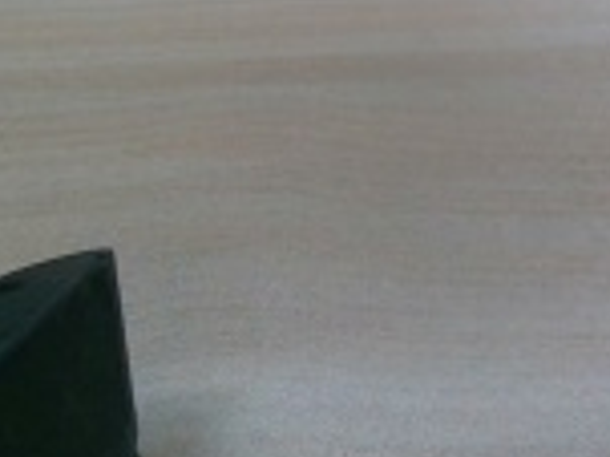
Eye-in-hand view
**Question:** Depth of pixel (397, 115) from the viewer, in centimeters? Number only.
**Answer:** 13.2

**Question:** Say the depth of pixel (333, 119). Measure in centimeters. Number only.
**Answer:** 13.2

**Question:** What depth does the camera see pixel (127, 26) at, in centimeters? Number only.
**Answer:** 14.5

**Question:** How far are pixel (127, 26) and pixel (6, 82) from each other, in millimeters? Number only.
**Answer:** 20

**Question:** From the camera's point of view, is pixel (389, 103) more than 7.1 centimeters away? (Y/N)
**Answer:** Y

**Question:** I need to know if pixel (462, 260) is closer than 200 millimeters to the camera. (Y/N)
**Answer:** Y

